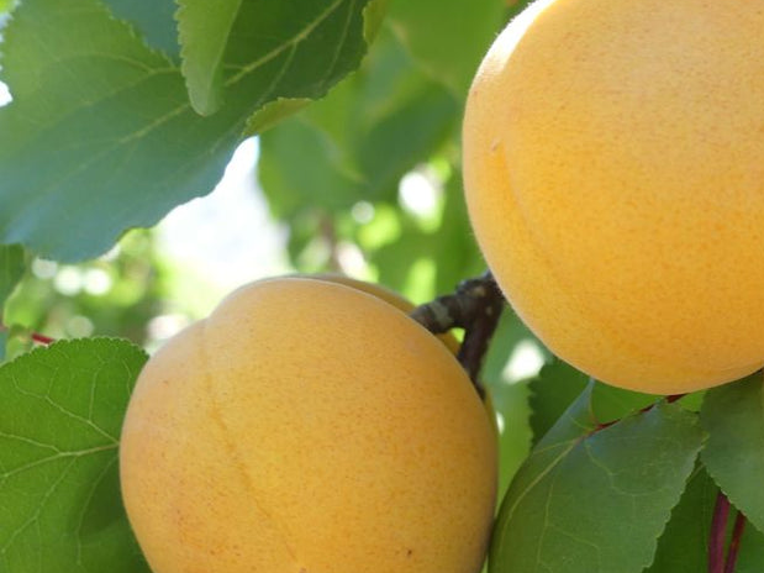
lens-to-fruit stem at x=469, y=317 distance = 29.9 cm
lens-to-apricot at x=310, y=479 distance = 25.8 cm
